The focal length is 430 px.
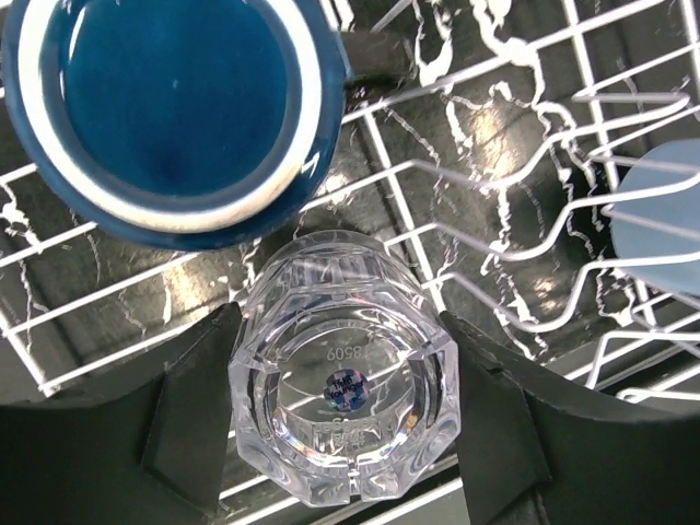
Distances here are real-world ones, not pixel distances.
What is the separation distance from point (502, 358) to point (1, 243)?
0.230 metres

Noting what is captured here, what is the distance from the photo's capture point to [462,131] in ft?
0.739

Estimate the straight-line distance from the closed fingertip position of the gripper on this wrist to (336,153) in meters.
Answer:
0.102

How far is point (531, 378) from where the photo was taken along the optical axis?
0.287 feet

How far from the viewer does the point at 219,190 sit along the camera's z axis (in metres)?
0.109

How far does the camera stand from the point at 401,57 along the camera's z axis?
5.43 inches

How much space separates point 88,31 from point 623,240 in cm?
23.3

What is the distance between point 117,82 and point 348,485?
12.0cm

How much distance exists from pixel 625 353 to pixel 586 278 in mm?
54

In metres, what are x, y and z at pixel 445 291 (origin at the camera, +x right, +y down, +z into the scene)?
(0.052, 0.014, 0.237)

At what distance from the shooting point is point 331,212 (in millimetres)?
222

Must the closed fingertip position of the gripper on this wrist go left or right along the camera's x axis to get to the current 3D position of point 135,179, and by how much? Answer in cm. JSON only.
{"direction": "left", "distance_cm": 5.2}

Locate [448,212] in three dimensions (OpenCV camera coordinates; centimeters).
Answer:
(5.3, -2.9, 23.1)

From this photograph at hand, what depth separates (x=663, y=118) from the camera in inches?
9.27

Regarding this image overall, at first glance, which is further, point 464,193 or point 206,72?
point 464,193

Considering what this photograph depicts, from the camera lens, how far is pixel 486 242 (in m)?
0.236

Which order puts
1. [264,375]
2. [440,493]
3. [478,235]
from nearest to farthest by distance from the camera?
[440,493], [264,375], [478,235]

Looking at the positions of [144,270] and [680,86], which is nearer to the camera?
[144,270]

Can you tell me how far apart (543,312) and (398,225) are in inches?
3.98

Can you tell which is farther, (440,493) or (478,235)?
(478,235)

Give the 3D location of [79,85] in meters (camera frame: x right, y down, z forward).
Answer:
(-0.065, -0.043, 0.101)

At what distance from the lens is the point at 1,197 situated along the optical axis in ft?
0.655

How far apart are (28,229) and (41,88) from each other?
135 millimetres

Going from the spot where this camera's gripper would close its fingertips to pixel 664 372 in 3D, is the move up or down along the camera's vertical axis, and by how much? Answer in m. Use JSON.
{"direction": "down", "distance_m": 0.047}

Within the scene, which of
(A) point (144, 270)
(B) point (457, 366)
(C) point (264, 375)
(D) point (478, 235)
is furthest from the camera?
(D) point (478, 235)

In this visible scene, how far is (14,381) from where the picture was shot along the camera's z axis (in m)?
0.213

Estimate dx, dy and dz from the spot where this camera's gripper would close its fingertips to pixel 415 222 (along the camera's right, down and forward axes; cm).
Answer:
(3.6, -4.3, 8.0)
